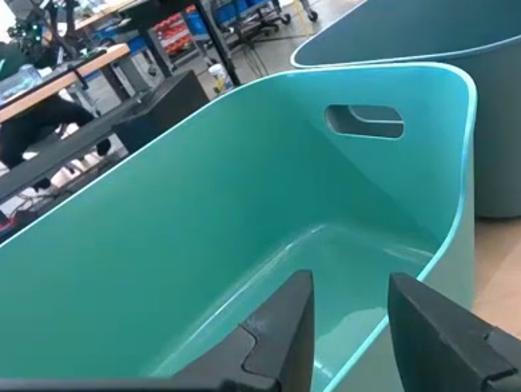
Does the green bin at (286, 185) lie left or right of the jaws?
Hmm, left.
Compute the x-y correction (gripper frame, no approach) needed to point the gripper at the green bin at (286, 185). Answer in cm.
Move 2.9 cm to the left and 3.1 cm down.
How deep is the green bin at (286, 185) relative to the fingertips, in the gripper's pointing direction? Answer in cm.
20.0 cm.
